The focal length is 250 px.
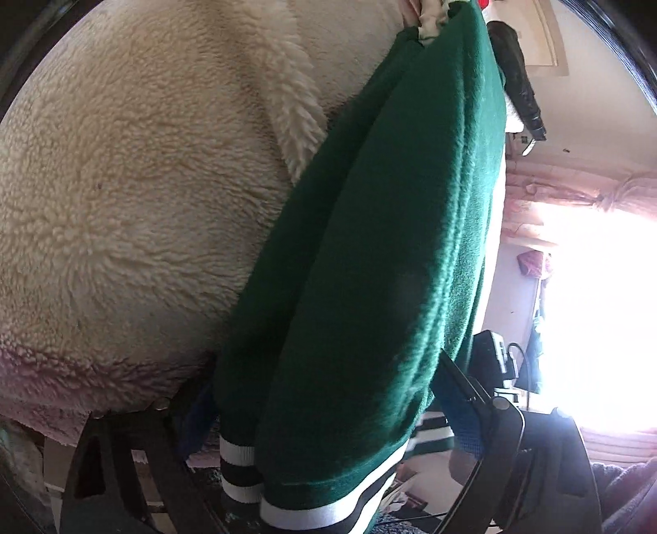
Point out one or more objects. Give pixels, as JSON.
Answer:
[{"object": "large green fleece garment", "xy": [369, 267]}, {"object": "black-and-white striped hem", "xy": [311, 517]}]

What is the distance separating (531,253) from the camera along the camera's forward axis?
1.18m

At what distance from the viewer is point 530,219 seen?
1.13 meters

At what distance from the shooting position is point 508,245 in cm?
128.7

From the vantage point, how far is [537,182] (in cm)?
109.5

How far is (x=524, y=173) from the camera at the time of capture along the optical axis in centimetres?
115.5
